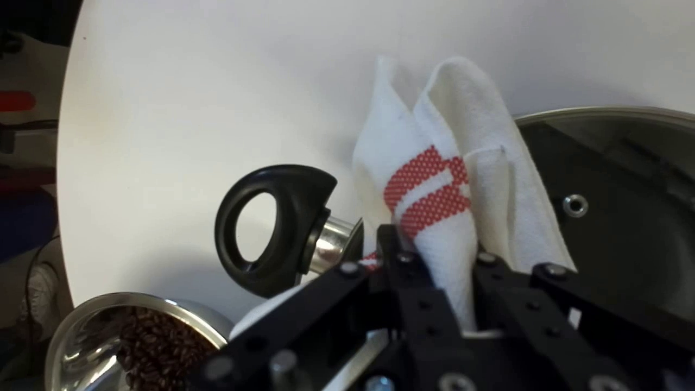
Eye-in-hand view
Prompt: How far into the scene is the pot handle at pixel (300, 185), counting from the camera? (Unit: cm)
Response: 21.8

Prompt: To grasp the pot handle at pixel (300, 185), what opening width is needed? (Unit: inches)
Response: 2.2

